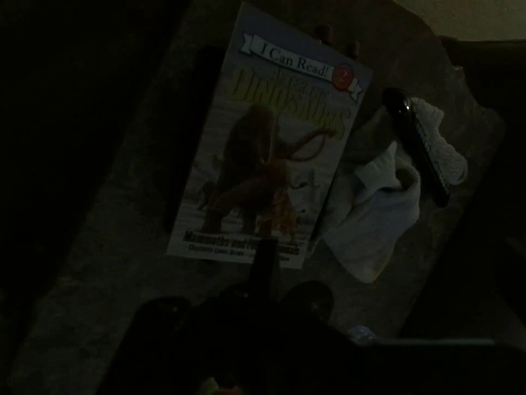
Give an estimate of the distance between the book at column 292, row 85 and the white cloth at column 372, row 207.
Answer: 18.5 centimetres
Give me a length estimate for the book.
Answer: 22.3 centimetres
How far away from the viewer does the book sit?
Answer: 37.0 centimetres
